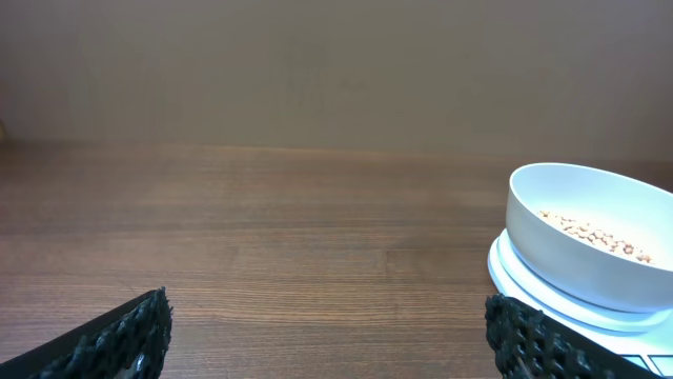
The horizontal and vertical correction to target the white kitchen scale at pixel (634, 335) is 24 cm right and 15 cm down.
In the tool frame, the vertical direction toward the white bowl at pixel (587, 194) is down.
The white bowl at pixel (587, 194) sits 39 cm from the gripper's fingertips.
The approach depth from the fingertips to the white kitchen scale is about 12 cm.
